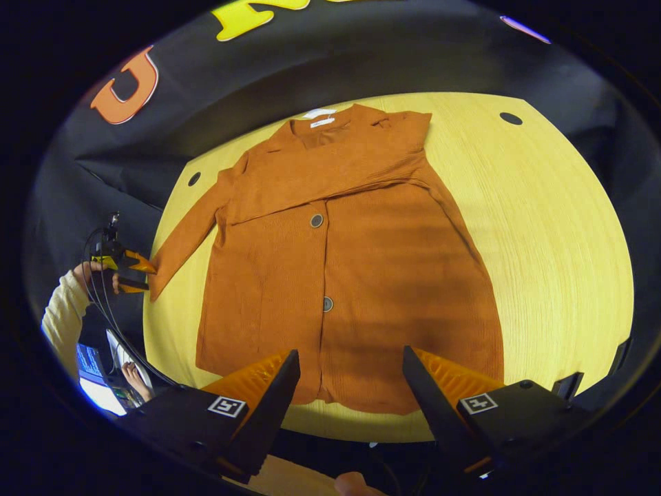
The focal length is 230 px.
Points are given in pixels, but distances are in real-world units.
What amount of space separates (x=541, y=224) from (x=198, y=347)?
61.6 centimetres

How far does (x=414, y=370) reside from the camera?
0.111m

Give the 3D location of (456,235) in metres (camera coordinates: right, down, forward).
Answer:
(0.158, -0.018, 0.248)

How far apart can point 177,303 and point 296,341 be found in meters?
0.324

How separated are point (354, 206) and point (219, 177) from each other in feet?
1.189

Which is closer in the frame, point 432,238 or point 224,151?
point 432,238

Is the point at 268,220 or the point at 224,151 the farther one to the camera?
the point at 224,151

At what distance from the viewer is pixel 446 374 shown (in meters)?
0.090

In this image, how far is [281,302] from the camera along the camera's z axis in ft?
0.971

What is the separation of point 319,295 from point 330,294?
1.3cm

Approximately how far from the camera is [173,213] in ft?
1.766

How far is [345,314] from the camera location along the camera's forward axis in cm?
26.0

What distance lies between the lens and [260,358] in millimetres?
279

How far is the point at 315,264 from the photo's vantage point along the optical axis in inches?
11.65

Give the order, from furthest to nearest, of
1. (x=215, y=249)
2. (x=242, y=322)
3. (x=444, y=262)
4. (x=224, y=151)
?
(x=224, y=151) → (x=215, y=249) → (x=242, y=322) → (x=444, y=262)

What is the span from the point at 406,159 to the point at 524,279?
0.256 metres

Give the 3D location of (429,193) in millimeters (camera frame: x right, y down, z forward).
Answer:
(138, -88, 280)

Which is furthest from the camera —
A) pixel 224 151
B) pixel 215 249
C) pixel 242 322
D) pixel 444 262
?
pixel 224 151

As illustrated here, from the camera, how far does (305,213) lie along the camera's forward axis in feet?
1.088

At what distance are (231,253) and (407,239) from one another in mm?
292

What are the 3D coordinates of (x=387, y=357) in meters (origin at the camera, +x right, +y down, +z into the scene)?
(0.063, 0.144, 0.223)

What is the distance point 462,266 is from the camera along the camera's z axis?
23.2 cm

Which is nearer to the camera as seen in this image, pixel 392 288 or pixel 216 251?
pixel 392 288
